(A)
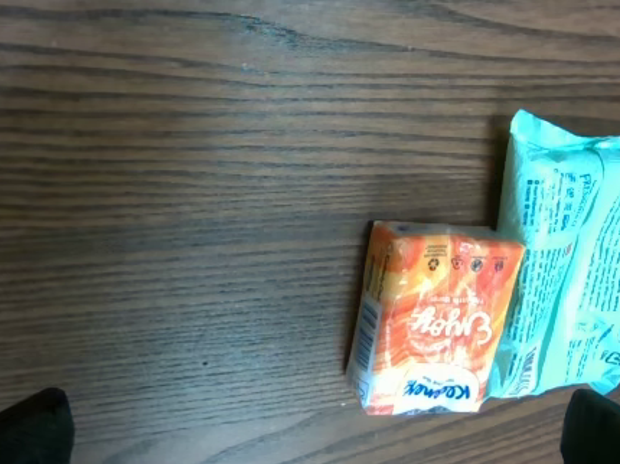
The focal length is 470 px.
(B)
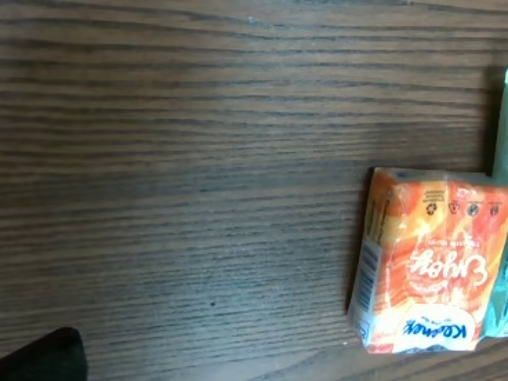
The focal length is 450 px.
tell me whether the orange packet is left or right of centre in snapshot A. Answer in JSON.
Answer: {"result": "right"}
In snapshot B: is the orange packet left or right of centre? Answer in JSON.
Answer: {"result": "right"}
